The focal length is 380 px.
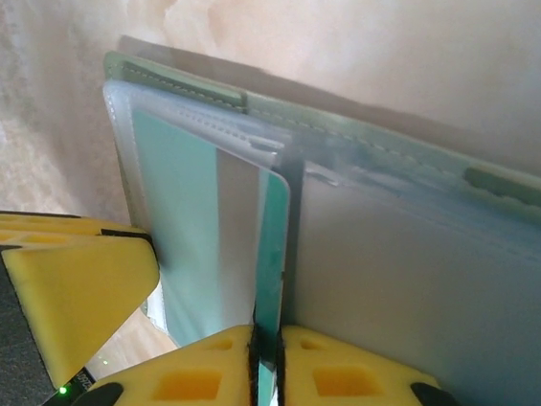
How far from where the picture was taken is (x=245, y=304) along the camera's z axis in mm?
96

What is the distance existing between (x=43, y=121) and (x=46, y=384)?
0.137 meters

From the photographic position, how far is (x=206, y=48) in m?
0.087

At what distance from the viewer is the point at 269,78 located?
0.078m

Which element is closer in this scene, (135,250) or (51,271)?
(51,271)

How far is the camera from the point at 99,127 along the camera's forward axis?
0.140 metres

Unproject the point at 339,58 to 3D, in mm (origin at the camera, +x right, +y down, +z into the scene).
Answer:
(12, -25, 66)

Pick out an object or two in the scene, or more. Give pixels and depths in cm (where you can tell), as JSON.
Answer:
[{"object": "teal-green credit card", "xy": [272, 254], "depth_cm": 8.3}, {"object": "clear pocket", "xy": [175, 215]}]

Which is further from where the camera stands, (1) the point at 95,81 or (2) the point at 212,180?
(1) the point at 95,81

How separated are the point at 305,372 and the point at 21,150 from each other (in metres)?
0.229

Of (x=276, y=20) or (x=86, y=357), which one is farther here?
(x=86, y=357)

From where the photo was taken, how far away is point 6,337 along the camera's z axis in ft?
0.276

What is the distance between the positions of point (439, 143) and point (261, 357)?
0.217ft

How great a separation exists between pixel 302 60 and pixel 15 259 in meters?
0.076

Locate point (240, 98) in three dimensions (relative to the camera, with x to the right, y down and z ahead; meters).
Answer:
(-0.007, -0.023, 0.082)

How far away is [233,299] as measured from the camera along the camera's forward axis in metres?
0.100

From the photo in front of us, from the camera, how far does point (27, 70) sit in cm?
17.4

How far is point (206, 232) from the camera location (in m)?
0.099
